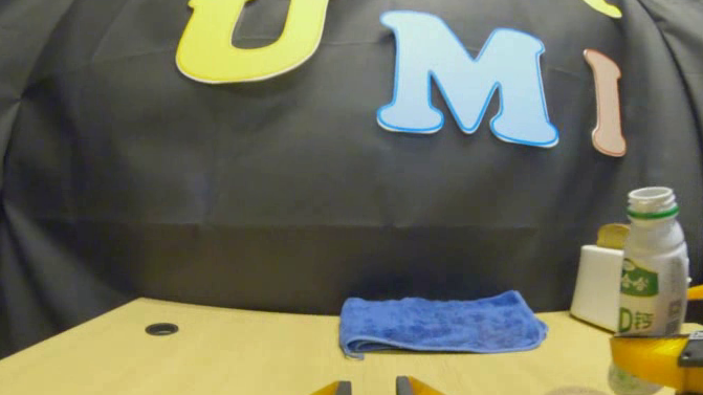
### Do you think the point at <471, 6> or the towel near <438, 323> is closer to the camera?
The towel near <438, 323>

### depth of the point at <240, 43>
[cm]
61.3 centimeters

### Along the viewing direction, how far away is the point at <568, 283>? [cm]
59.6 centimeters

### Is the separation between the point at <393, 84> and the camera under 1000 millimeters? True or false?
True

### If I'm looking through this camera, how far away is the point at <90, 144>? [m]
0.550 meters

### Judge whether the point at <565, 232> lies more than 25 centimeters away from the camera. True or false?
True

